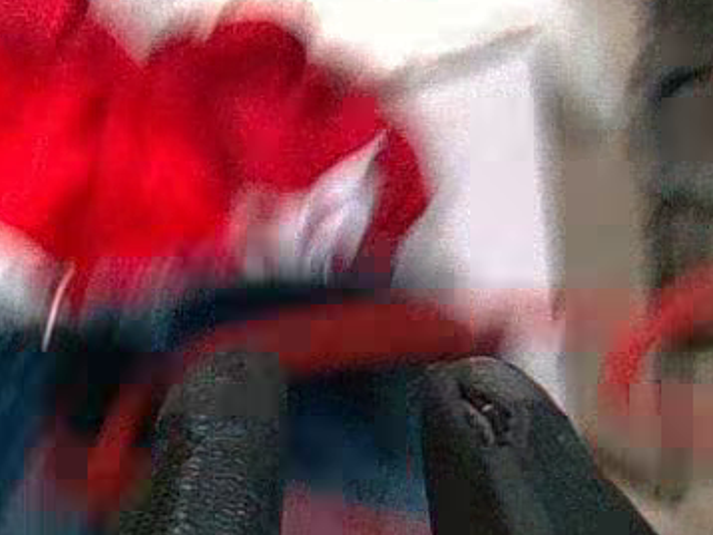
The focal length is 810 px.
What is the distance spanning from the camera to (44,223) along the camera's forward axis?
0.312 meters

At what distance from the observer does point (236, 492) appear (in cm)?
6.5

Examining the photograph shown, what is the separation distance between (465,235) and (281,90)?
113 mm

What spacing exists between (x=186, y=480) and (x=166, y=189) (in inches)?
10.84

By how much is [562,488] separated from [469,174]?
0.344 meters

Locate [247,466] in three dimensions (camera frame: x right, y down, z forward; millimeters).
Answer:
(-10, 18, 69)

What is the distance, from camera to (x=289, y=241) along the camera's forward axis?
1.060 feet

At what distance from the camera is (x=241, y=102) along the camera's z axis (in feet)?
1.239

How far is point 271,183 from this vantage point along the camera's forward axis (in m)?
0.341

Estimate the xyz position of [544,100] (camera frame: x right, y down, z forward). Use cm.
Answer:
(9.5, -8.5, 43.2)

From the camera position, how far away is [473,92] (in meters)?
0.450

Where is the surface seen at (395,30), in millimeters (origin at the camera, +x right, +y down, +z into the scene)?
(21, -131, 466)

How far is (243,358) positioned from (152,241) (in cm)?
24.5

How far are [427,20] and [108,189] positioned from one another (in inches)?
8.86

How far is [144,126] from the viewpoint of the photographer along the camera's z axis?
0.348 m

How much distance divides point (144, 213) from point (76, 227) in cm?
2.8

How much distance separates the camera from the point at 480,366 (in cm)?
8.8

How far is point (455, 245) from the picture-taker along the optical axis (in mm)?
371
